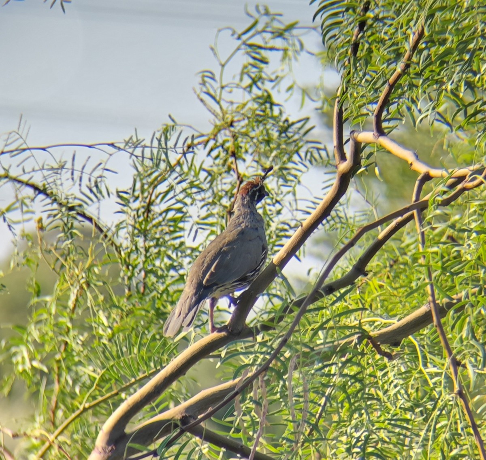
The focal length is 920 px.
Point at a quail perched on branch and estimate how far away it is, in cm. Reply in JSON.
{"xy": [226, 259], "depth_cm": 119.6}
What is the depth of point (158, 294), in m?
1.019
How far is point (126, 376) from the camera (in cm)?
95.0
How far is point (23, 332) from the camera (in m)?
0.990
